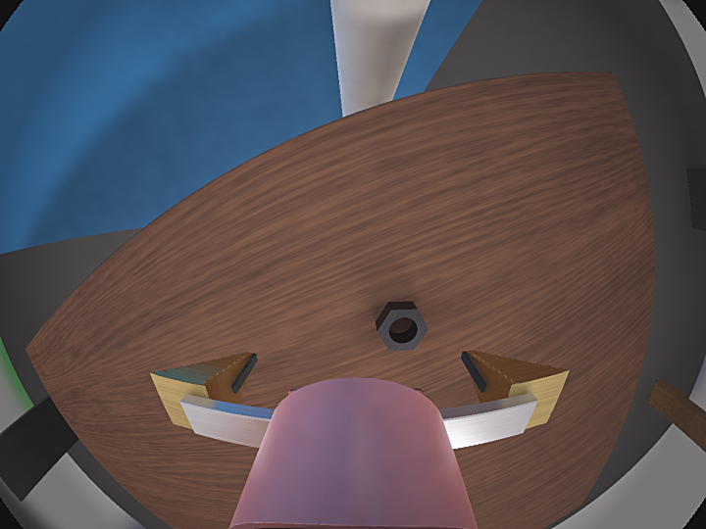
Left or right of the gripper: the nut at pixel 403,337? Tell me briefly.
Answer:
Right, judging by the image.
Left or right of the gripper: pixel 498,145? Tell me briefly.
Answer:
Right, judging by the image.
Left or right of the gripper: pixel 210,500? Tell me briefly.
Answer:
Left, judging by the image.
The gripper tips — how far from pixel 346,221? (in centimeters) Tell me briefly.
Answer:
My estimate: 7 centimetres.
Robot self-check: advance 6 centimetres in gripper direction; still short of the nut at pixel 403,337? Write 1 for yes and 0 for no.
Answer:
0
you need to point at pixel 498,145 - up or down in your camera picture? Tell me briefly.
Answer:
Go up to aim at pixel 498,145.
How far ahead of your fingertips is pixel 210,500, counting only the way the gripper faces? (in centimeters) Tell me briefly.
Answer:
2 centimetres along the approach axis.
